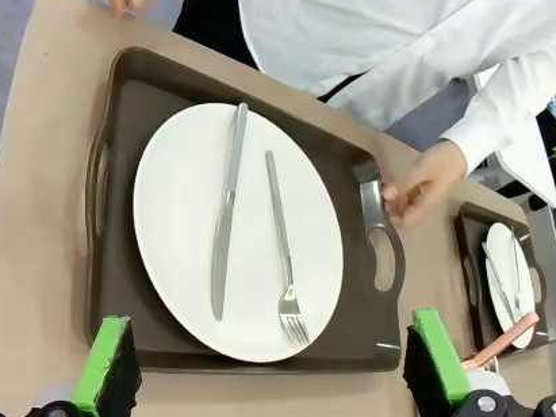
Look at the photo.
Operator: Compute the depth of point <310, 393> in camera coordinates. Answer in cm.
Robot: 48.5 centimeters, roughly.
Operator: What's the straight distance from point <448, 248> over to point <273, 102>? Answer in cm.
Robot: Roughly 40.5 centimeters in a straight line.
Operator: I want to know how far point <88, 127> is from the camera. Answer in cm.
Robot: Approximately 39.9 centimeters.
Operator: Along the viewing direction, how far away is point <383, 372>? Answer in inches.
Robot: Maybe 22.7 inches.
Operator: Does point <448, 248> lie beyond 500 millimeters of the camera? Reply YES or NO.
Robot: YES
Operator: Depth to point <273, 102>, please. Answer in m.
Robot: Depth: 0.582 meters.
